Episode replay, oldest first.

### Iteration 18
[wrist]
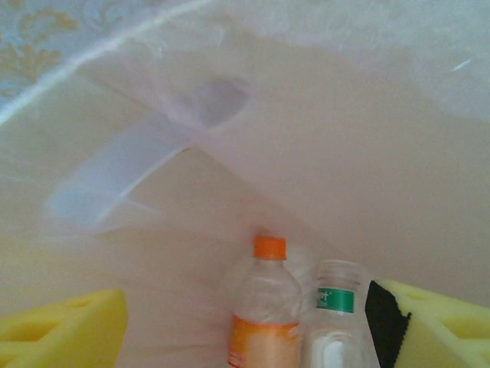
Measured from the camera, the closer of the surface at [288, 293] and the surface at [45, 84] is the surface at [45, 84].
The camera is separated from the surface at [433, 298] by 3 inches.

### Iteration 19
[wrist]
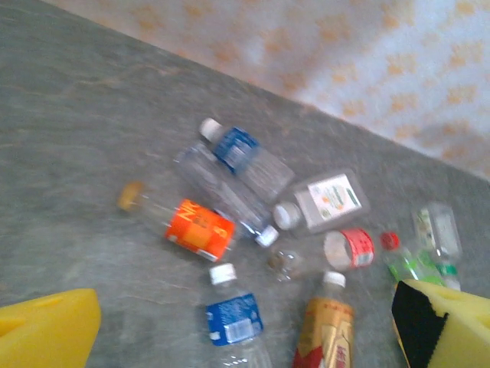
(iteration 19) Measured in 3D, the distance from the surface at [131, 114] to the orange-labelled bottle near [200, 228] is 9 inches.

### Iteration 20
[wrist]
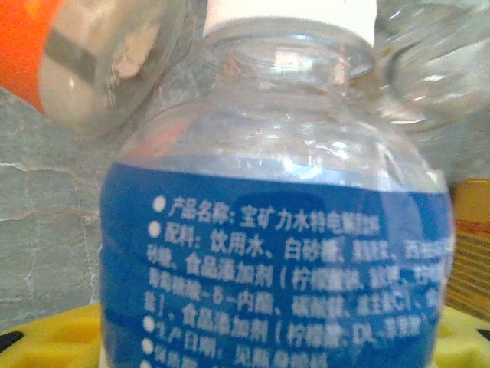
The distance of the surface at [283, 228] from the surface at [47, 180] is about 4 inches.
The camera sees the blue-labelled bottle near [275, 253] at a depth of 2 inches.
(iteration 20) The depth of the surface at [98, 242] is 5 inches.

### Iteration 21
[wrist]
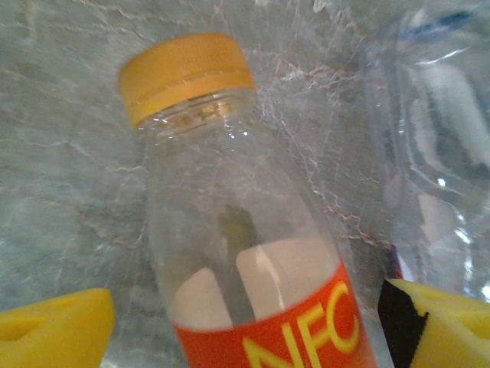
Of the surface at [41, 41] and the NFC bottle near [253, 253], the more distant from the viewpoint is the surface at [41, 41].
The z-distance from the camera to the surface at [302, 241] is 3 inches.
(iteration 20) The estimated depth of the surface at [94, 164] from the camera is 5 inches.

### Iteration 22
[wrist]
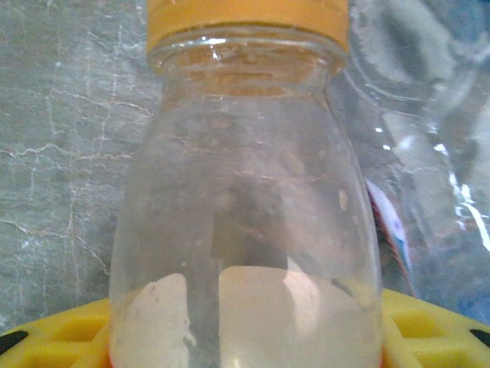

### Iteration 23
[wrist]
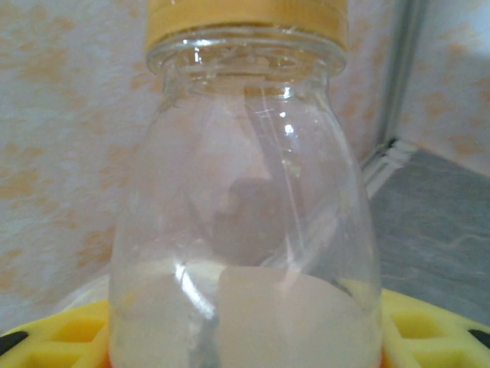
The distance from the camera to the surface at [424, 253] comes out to 20 inches.
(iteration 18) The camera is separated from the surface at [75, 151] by 6 inches.
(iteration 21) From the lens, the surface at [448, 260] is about 6 inches away.
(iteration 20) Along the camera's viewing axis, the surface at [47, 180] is 5 inches out.
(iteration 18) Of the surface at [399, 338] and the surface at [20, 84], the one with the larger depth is the surface at [20, 84].
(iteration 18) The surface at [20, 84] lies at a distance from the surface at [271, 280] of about 6 inches.
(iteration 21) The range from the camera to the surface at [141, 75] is 3 inches.
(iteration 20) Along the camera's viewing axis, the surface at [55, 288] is 5 inches out.
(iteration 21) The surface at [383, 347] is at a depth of 6 inches.
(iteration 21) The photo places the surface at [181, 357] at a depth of 5 inches.
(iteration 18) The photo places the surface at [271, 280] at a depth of 7 inches.
